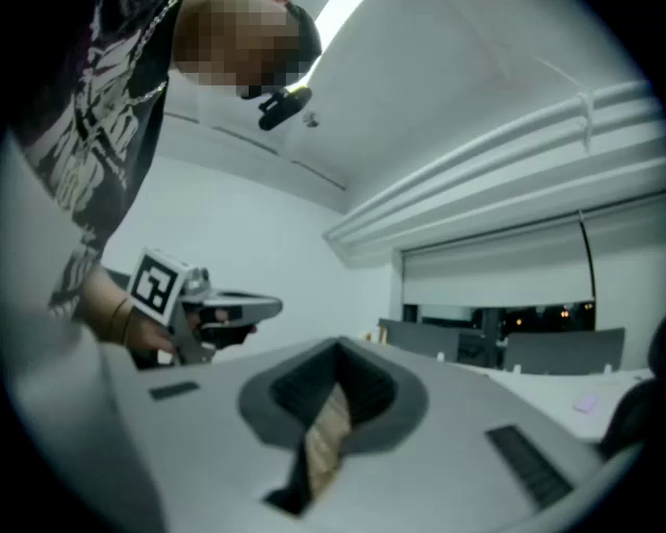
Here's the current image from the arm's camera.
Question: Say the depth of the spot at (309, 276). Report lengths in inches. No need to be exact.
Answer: 79 inches

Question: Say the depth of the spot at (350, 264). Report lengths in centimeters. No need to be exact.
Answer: 239 centimeters

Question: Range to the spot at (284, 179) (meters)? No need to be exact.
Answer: 2.03 meters

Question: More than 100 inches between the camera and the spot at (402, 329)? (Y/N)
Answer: N

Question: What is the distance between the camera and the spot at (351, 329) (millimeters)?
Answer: 2036 millimeters

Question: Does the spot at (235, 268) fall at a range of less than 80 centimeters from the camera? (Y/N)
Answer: N

